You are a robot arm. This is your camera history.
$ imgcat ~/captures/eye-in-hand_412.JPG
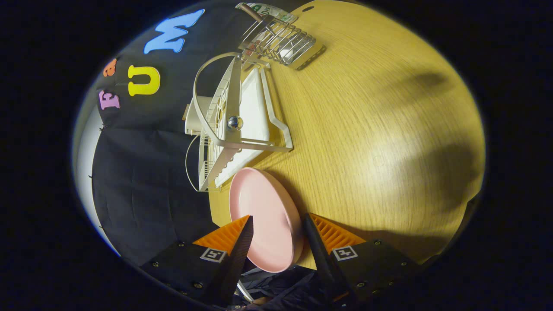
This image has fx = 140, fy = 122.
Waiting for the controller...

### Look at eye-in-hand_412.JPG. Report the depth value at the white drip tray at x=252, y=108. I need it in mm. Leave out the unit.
251

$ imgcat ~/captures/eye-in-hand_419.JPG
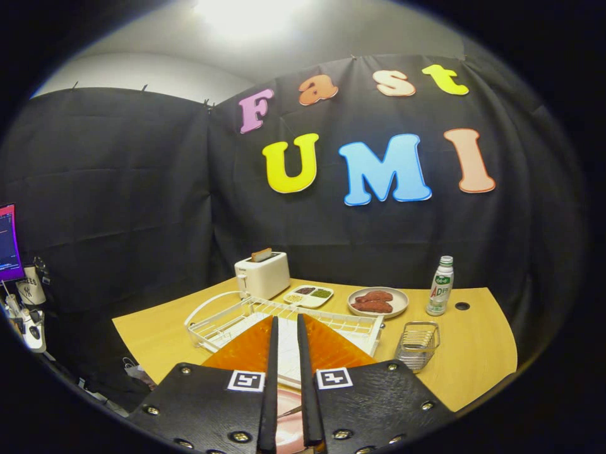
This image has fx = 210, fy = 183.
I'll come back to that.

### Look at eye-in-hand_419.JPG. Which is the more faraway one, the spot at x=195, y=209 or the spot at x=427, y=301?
spot at x=195, y=209

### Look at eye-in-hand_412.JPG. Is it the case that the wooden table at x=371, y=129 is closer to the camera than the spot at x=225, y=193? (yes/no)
yes

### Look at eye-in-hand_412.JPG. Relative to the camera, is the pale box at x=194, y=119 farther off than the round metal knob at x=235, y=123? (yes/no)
yes

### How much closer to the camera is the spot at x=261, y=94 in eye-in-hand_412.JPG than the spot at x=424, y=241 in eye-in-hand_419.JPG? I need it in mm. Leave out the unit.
489

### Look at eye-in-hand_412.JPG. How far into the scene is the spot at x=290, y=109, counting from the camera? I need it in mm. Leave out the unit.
197

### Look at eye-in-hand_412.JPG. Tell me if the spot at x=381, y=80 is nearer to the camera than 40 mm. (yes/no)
no

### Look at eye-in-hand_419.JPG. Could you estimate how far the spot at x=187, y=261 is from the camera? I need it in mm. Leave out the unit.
1089

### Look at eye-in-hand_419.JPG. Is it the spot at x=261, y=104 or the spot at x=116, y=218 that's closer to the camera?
spot at x=116, y=218

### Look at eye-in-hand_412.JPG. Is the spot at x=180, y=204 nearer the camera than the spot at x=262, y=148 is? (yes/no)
no

